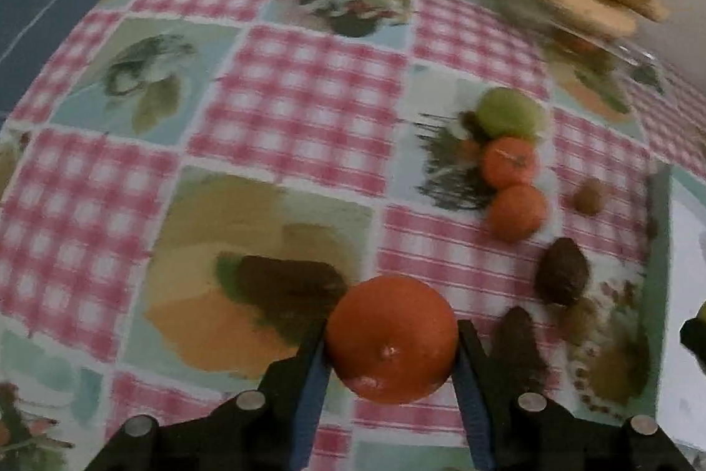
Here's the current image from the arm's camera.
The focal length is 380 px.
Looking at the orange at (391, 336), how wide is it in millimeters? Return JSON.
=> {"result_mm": 37}
